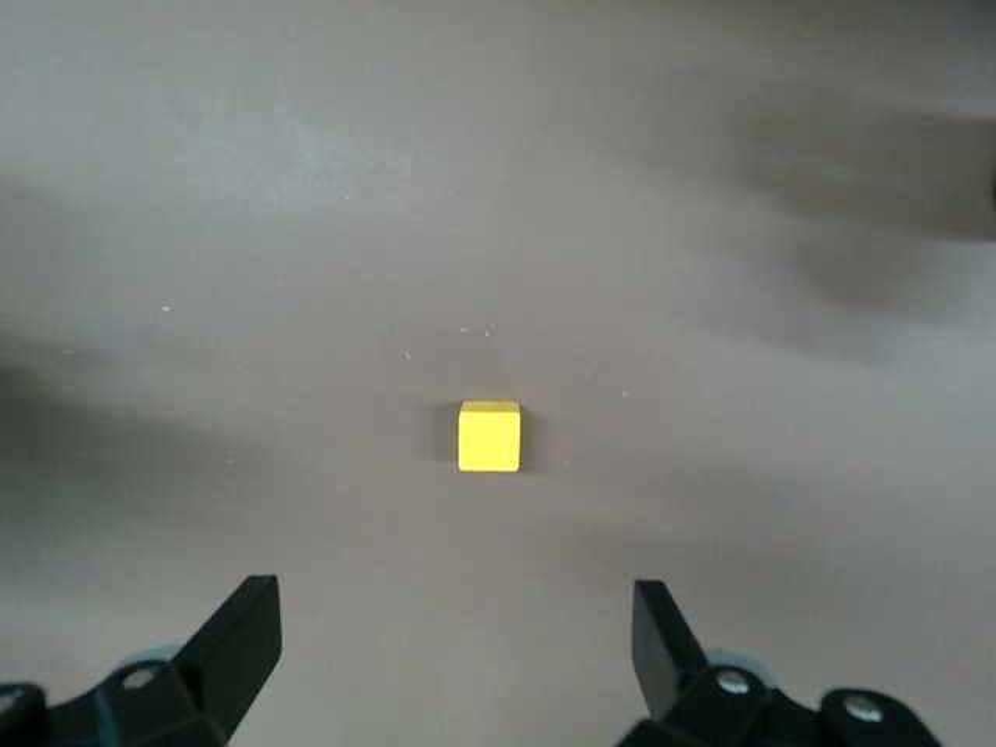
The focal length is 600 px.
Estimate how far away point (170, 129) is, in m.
0.505
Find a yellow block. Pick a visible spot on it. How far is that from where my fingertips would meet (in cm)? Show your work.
Where the fingertips would meet: at (462, 595), depth ≈ 16.4 cm
Yellow block: at (489, 436), depth ≈ 48.5 cm
Ahead = object depth − fingertip depth = 48.5 − 16.4 = 32.1 cm
Right of the fingertips ≈ 0.1 cm
Down from the fingertips ≈ -1.1 cm
Distance = √(ahead² + right² + down²) = √(32.1² + 0.1² + (-1.1)²) = 32.1 cm
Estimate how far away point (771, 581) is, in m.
0.548
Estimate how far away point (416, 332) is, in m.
0.524
